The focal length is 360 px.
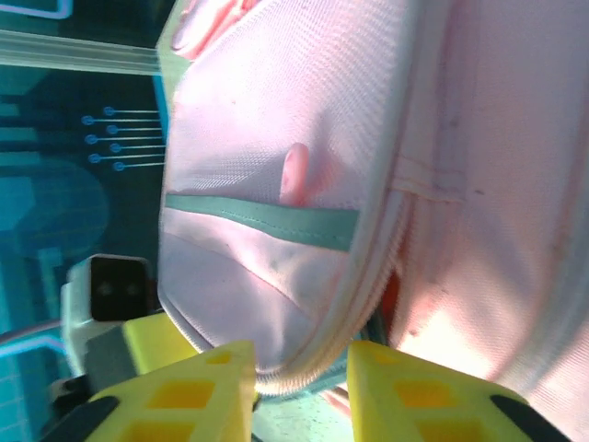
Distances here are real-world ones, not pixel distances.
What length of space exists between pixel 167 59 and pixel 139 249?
36.1 centimetres

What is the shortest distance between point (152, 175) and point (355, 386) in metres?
0.74

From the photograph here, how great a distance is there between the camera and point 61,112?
65.5 centimetres

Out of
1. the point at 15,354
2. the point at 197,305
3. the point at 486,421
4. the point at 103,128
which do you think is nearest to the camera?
the point at 486,421

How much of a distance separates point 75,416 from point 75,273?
0.649ft

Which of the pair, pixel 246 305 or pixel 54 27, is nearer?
pixel 246 305

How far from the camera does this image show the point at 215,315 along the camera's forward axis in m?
0.15

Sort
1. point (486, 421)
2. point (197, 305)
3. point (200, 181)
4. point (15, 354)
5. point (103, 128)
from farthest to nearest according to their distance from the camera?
1. point (103, 128)
2. point (15, 354)
3. point (200, 181)
4. point (197, 305)
5. point (486, 421)

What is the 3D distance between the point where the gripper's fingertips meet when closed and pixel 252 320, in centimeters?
3.9

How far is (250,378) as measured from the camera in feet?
0.28

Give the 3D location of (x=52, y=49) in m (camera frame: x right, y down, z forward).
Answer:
(-0.432, -0.312, 0.634)

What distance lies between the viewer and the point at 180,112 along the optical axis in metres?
0.24

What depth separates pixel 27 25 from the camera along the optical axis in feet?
1.95

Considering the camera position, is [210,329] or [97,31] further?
[97,31]

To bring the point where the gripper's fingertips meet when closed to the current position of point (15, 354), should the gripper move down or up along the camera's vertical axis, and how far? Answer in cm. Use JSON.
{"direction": "down", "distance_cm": 18.1}

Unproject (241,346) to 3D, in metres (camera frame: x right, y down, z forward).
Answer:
(-0.013, 0.029, 0.085)

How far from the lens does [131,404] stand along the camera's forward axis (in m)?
0.06

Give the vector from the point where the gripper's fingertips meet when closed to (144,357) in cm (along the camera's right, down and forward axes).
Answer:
(-6.4, 2.0, 5.5)

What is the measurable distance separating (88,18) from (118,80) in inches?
4.87

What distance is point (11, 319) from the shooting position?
0.59 meters

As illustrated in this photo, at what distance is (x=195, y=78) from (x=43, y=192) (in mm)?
556

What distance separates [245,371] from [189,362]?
12 mm

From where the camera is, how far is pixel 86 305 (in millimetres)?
212

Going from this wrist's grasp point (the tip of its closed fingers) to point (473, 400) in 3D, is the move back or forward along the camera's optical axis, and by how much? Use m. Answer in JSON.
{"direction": "back", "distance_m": 0.032}

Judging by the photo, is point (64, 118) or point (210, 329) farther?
point (64, 118)

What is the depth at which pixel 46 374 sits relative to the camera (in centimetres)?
61.0

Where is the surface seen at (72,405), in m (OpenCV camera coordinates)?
(-0.111, 0.090, 0.177)
